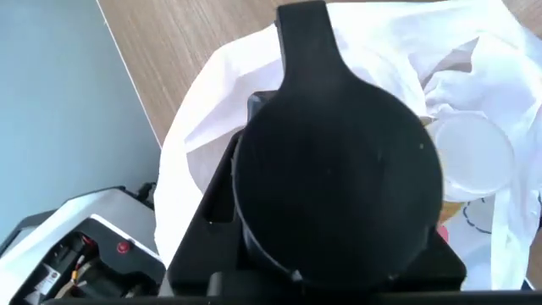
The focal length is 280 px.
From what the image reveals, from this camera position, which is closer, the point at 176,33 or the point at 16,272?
the point at 176,33

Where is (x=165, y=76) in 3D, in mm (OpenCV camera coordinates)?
(-120, -85, 316)

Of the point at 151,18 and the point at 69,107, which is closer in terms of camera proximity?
the point at 151,18

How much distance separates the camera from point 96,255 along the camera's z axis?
65.0 cm

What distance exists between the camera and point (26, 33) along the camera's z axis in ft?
3.429

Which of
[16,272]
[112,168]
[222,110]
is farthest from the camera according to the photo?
[112,168]

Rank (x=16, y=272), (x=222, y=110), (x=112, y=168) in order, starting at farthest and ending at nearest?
(x=112, y=168), (x=16, y=272), (x=222, y=110)

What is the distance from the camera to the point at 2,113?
3.105ft

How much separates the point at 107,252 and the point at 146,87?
1.689ft

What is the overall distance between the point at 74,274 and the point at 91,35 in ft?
2.924

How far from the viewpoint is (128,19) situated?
1.086 feet

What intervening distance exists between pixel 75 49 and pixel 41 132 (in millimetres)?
345

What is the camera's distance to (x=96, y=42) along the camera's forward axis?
106.2cm

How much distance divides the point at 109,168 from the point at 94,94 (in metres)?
0.291

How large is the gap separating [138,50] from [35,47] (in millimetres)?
1057

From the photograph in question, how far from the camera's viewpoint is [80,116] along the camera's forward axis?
3.189 feet

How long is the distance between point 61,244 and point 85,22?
2.900 ft

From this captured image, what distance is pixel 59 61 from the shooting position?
102.6 cm

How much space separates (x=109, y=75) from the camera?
1026mm

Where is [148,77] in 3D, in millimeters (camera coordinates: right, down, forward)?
(-139, -84, 314)

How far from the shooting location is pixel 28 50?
1.027m

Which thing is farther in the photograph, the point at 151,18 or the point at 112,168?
the point at 112,168

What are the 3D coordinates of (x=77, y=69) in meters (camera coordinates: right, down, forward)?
(-0.723, -0.307, 1.023)
